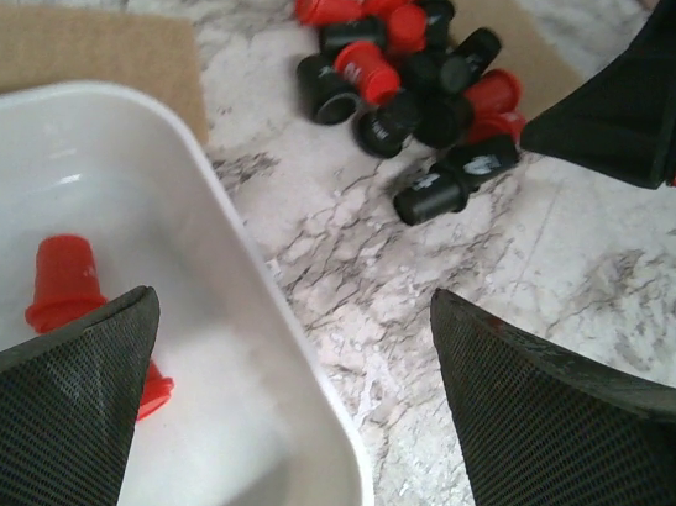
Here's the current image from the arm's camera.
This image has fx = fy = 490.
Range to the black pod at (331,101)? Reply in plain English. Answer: I'd say 12.2 in.
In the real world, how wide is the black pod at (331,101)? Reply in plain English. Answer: Maybe 1.2 in.
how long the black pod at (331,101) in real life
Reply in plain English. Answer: 1.9 in.
